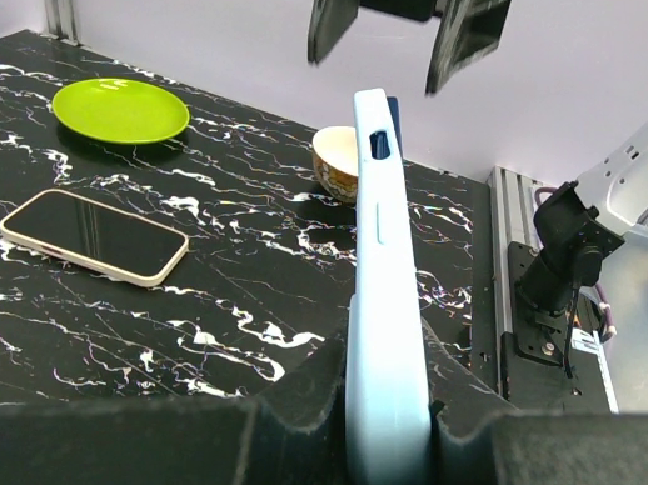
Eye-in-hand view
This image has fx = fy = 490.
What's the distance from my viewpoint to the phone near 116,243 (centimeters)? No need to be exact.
Approximately 46 cm.
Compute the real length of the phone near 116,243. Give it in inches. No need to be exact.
Approximately 6 in.
